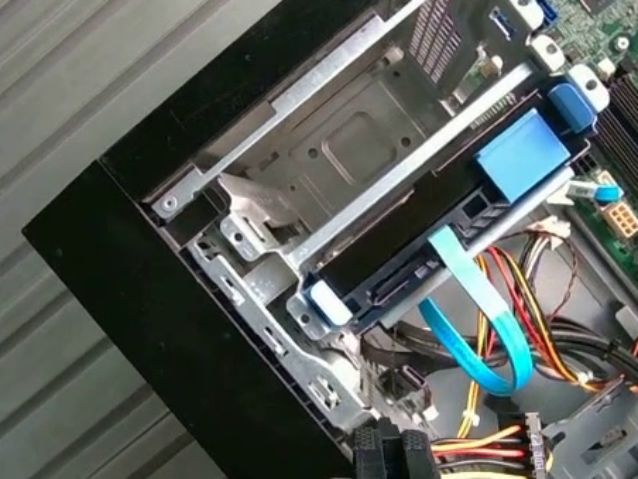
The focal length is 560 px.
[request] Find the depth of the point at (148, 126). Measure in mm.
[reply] 177mm.
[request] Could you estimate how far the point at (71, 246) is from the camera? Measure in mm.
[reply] 181mm.
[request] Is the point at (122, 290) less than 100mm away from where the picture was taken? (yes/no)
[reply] No.
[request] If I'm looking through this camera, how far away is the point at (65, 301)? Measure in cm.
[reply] 36.6cm.
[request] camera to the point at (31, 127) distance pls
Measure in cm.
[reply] 36.2cm.
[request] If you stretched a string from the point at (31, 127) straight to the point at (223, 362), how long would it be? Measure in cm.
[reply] 26.1cm.
